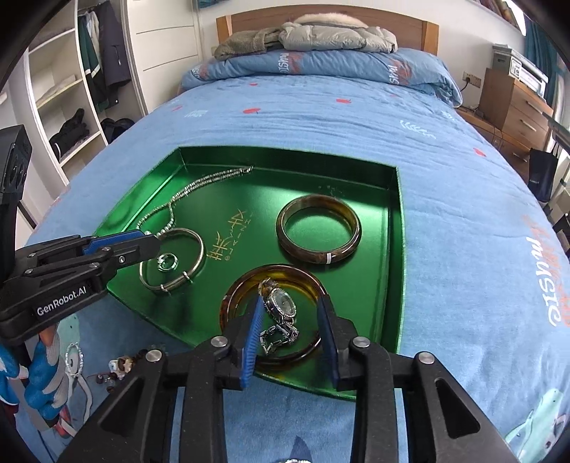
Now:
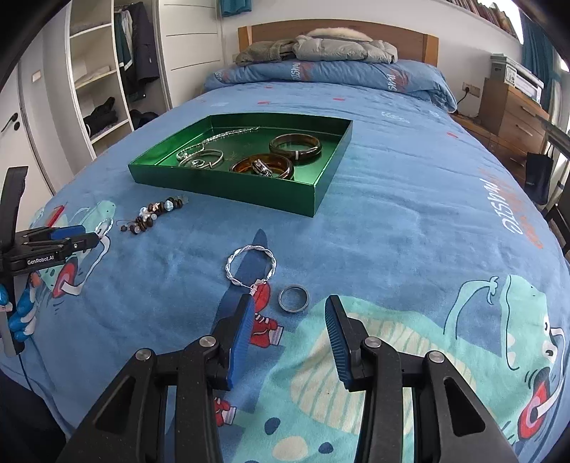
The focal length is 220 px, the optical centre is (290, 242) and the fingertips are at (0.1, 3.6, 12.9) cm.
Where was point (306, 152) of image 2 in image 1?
[341, 252]
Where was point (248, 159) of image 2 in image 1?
[250, 277]
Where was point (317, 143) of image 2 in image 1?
[353, 219]
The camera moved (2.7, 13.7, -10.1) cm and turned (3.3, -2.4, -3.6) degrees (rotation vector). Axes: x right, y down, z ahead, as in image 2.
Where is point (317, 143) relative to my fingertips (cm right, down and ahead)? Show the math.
In image 1: (353, 219)
Lens distortion: too large to triangulate
Estimated depth ≈ 28.9 cm
Right of the camera ≈ 3.9 cm
Down from the camera ≈ -14.2 cm
Offset = (right, down, depth) − fingertips = (3.9, -14.2, 28.9) − (0.1, 3.6, 12.9) = (3.8, -17.8, 16.0) cm
Between the fingers? no
